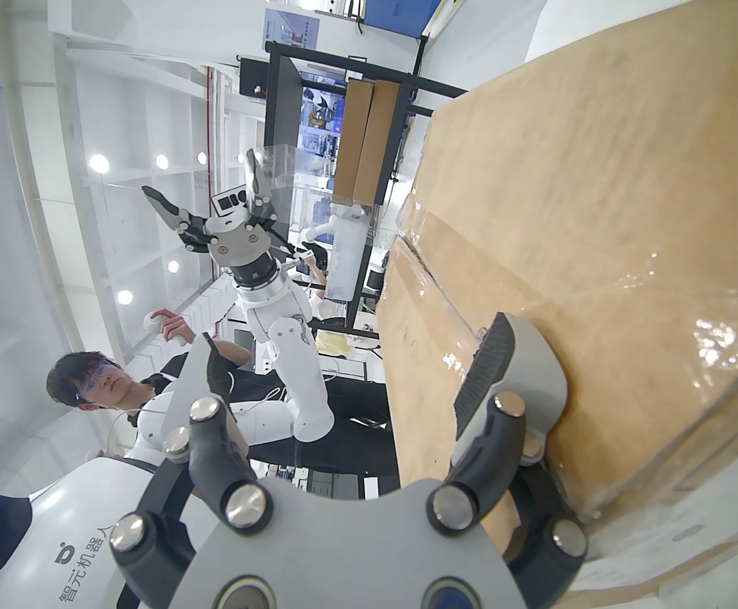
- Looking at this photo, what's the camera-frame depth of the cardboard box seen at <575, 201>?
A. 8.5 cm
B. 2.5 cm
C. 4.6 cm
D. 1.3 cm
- A
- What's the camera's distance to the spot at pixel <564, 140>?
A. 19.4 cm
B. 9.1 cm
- B
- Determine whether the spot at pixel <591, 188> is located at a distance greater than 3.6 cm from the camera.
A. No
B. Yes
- B
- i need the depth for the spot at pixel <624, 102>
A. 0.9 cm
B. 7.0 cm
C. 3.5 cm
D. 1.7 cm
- B
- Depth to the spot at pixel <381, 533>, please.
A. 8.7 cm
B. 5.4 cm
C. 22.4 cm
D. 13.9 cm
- B
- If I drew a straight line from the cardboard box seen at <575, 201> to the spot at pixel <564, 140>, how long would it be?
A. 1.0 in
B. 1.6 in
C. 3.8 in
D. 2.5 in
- A
